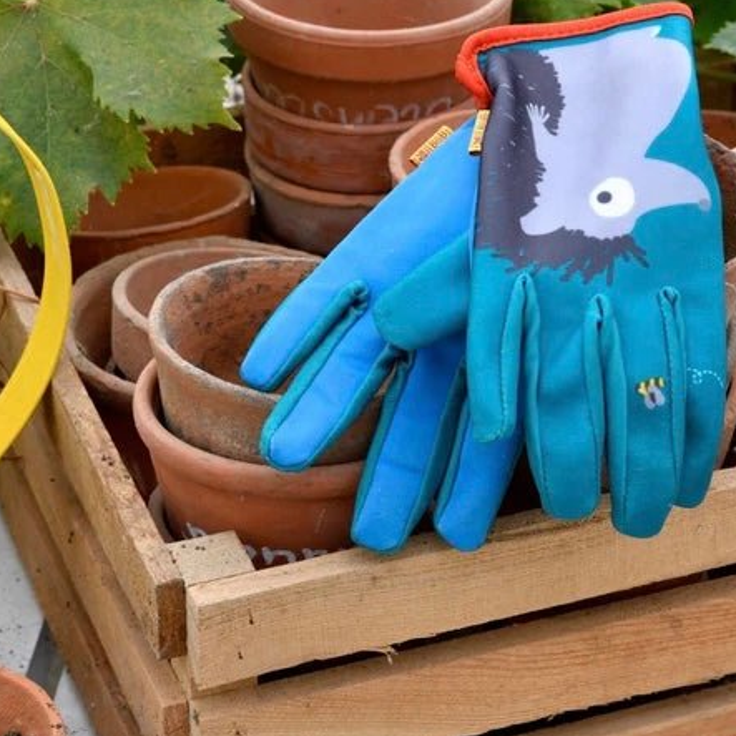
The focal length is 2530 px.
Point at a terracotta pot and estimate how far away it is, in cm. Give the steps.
Pixel: (364, 19)
Opposite edges: (231, 29), (510, 5)
Span in the image = sqrt((510 - 231)^2 + (29 - 5)^2) = 280 px
Actual span: about 14.7 cm
Depth = focal length * actual span / span in the image = 2530 * 14.7 / 280 = 132.8 cm
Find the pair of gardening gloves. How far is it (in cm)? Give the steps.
Pixel: (527, 298)
Opposite edges: (372, 547), (686, 9)
Span in the image = sqrt((686 - 372)^2 + (547 - 9)^2) = 623 px
Actual span: about 25.5 cm
Depth = focal length * actual span / span in the image = 2530 * 25.5 / 623 = 103.6 cm
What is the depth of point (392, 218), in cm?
106.5
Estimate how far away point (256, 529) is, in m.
1.074
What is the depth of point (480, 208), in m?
1.029
